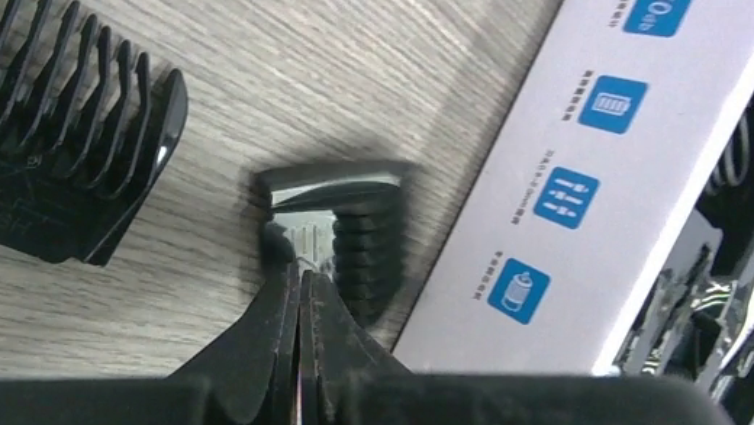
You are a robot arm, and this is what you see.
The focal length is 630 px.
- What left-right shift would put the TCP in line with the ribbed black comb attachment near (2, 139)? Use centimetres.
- left: 4.8 centimeters
